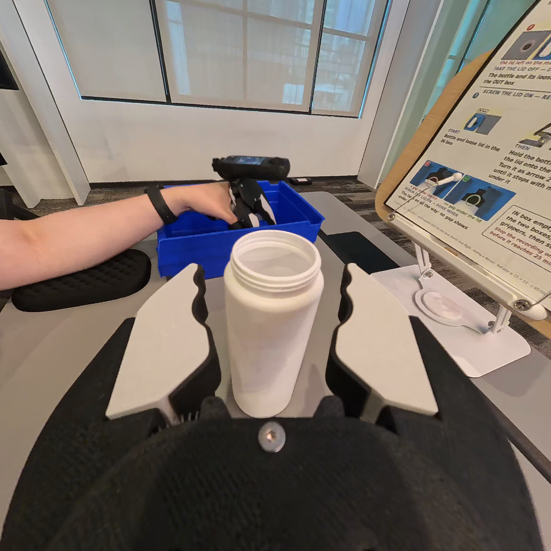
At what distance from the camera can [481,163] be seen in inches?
11.25

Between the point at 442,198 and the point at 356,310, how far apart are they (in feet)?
1.059

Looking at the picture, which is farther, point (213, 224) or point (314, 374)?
point (213, 224)

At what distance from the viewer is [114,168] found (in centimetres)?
234.7

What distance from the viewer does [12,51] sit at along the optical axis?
149.5 centimetres

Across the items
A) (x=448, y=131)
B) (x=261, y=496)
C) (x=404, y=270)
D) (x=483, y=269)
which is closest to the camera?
(x=261, y=496)

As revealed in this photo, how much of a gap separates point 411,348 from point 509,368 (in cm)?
40.6

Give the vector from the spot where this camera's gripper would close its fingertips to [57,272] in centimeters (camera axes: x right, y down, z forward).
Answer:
(-33.3, 0.1, 21.0)

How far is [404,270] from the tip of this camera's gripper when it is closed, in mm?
442

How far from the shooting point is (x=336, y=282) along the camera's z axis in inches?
17.70

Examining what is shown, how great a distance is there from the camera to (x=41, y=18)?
1.657 meters

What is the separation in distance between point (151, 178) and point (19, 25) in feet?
3.986

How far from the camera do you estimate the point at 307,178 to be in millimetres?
3159

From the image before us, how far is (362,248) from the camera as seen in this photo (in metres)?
0.551

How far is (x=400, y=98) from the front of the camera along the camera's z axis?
2.635 metres

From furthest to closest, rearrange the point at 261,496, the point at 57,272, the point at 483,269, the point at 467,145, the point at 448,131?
the point at 57,272, the point at 448,131, the point at 467,145, the point at 483,269, the point at 261,496

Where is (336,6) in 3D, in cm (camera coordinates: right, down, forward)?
(59.8, -263.7, 226.6)

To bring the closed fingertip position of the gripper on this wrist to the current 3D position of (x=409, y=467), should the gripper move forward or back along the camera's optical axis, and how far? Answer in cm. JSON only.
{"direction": "back", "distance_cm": 10.0}

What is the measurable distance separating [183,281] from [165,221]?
34.9 cm

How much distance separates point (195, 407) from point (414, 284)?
0.488m

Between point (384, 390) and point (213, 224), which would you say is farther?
point (213, 224)

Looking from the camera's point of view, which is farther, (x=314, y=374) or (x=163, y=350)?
(x=314, y=374)

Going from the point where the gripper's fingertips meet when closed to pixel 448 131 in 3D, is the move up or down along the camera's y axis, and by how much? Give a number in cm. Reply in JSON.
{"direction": "up", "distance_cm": 19.6}

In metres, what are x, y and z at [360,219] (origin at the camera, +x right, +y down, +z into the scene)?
(0.244, -0.161, 0.668)

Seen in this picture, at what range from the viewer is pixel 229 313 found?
165 mm

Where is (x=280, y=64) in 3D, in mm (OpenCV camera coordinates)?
(49, -2181, 2389)

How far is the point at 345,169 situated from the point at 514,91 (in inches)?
134.11
